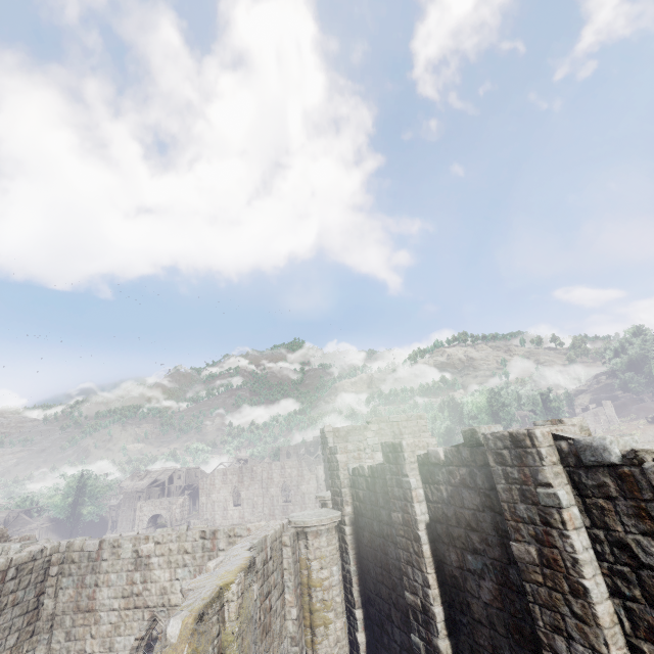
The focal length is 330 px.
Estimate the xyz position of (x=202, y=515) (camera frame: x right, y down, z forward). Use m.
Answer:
(-19.39, 29.44, 51.06)

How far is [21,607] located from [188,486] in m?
63.3

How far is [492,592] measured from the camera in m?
7.22

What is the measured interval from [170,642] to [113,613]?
387 inches

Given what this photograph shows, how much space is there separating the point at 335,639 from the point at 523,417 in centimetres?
8376

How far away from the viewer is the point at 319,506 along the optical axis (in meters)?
47.2

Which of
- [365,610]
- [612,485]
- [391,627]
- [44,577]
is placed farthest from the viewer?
[44,577]

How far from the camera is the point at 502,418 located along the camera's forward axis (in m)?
54.3

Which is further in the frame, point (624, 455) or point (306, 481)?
point (306, 481)

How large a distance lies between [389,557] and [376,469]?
8.76ft

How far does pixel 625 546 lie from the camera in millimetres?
5113

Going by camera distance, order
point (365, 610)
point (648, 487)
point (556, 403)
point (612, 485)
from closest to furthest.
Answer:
point (648, 487), point (612, 485), point (365, 610), point (556, 403)

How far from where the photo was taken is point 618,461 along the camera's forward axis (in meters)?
5.23

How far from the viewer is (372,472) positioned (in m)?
12.0

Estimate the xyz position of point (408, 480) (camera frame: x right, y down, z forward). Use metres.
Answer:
(2.33, 4.42, 9.39)

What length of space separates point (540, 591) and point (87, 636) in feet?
52.3

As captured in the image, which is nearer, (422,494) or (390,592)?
(422,494)

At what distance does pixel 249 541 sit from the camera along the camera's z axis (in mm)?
9906

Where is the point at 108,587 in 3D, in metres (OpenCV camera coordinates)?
(-8.47, 10.10, 12.70)

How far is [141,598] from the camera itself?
12.4 metres

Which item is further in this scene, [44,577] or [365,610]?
[44,577]

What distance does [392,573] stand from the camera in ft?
34.7

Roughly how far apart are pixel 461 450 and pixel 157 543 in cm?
1244
